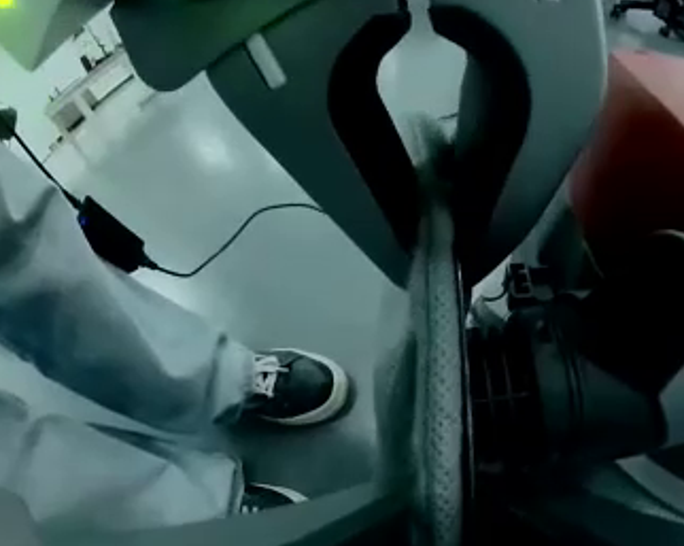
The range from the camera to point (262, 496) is 0.394 metres.
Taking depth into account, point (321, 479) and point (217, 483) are 0.142 metres apart.
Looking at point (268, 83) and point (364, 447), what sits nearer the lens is point (268, 83).
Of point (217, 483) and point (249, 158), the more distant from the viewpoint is point (249, 158).
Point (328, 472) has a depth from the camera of 0.417 metres.
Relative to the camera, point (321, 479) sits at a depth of 0.416 metres.
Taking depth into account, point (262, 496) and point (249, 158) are 0.805 metres apart.
